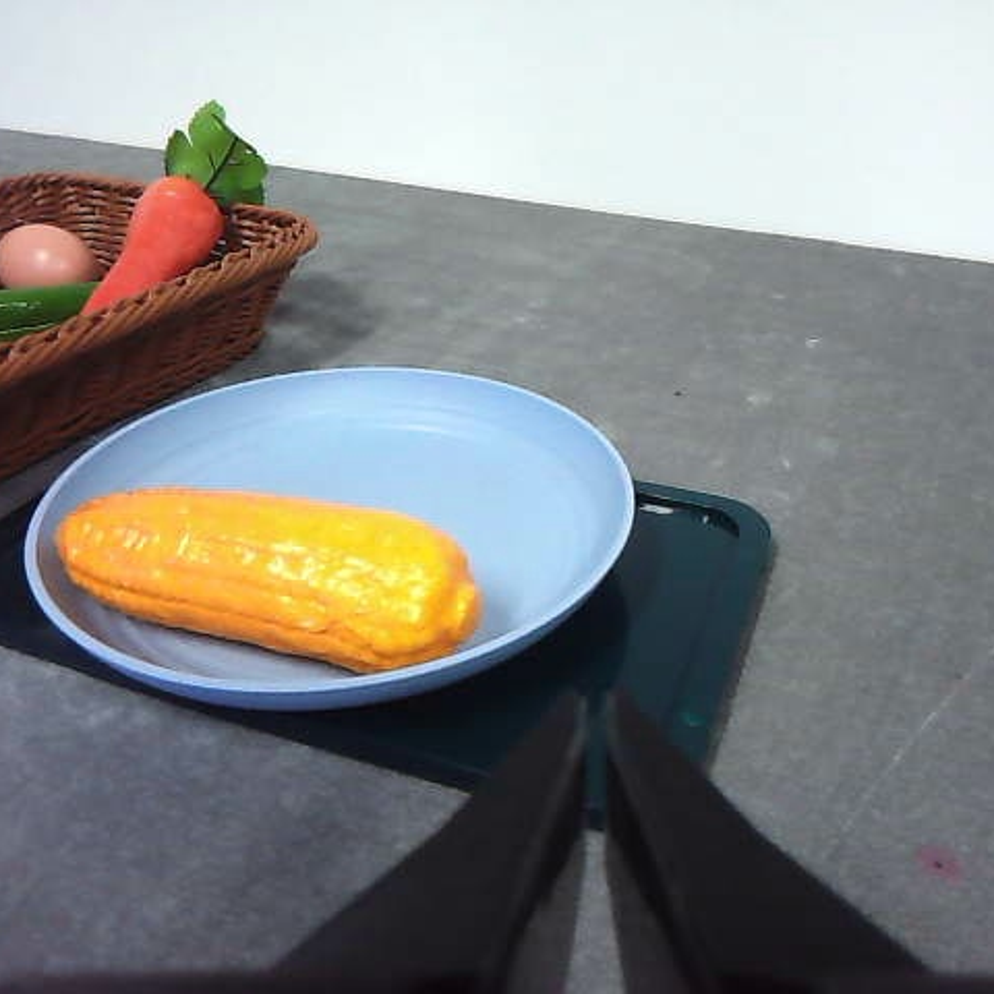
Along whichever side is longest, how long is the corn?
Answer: approx. 13.4 centimeters
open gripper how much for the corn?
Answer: approx. 4.4 centimeters
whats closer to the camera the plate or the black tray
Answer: the black tray
